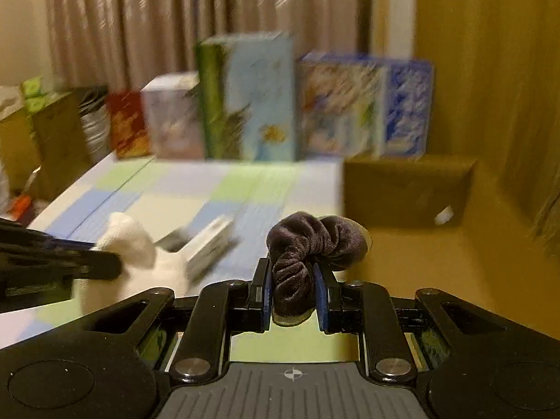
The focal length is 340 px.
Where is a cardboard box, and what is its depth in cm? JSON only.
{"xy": [246, 73], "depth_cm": 65.8}
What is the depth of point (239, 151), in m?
0.751
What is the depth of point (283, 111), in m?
0.698
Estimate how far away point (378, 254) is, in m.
0.492
